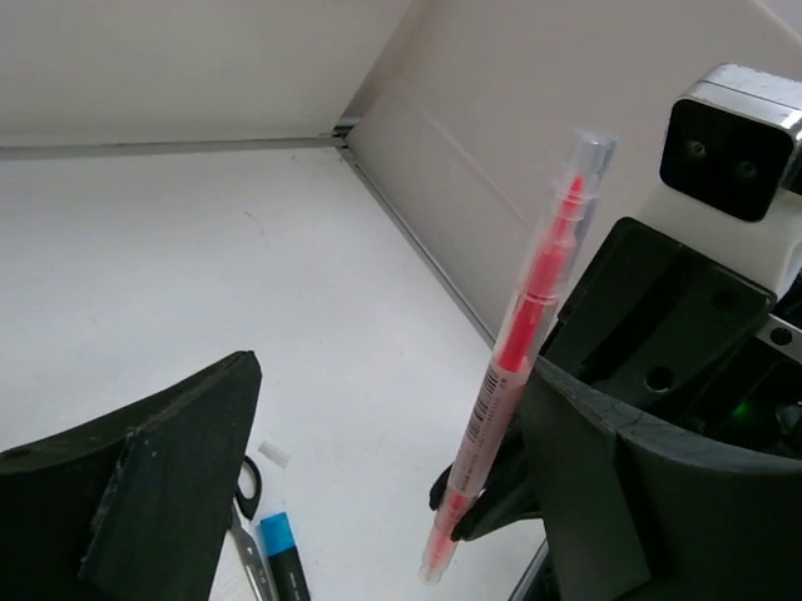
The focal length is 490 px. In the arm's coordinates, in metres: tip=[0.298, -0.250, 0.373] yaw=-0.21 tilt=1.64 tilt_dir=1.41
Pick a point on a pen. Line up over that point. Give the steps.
Pen: pixel (560, 232)
Going straight down, the gripper lands at: (385, 360)
Offset right in the picture ≈ 0.002 m
Offset up in the picture ≈ -0.009 m (measured in the arm's xy plane; from this camera angle, the point appears above the landing spot)
Picture right, in the arm's axes = (cos(yaw), sin(yaw)) = (cos(-0.21), sin(-0.21)) = (0.978, -0.208)
Picture up, in the arm's axes = (-sin(yaw), cos(yaw)) = (0.208, 0.978)
Move = offset right × picture right + offset up × picture up = 0.002 × (0.978, -0.208) + (-0.009) × (0.208, 0.978) = (0.000, -0.009) m
Goal = tip + move = (0.298, -0.250) + (0.000, -0.009) = (0.298, -0.259) m
Distance to move = √(0.000² + (-0.009)²) = 0.009 m
Lined up before moving (within 0.02 m)? 0.009 < 0.02, so yes
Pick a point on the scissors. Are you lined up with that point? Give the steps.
Scissors: pixel (260, 579)
Going straight down, the gripper lands at: (385, 360)
Offset right in the picture ≈ 0.090 m (measured in the arm's xy plane; from this camera angle, the point appears left of the landing spot)
Offset up in the picture ≈ 0.032 m (measured in the arm's xy plane; from this camera angle, the point appears below the landing spot)
Picture right, in the arm's axes = (cos(yaw), sin(yaw)) = (cos(-0.21), sin(-0.21)) = (0.978, -0.208)
Picture up, in the arm's axes = (-sin(yaw), cos(yaw)) = (0.208, 0.978)
Move = offset right × picture right + offset up × picture up = 0.090 × (0.978, -0.208) + 0.032 × (0.208, 0.978) = (0.095, 0.013) m
Goal = tip + move = (0.298, -0.250) + (0.095, 0.013) = (0.393, -0.237) m
Distance to move = √(0.095² + 0.013²) = 0.096 m
Lined up (within 0.02 m)? 0.096 ≥ 0.02, so no
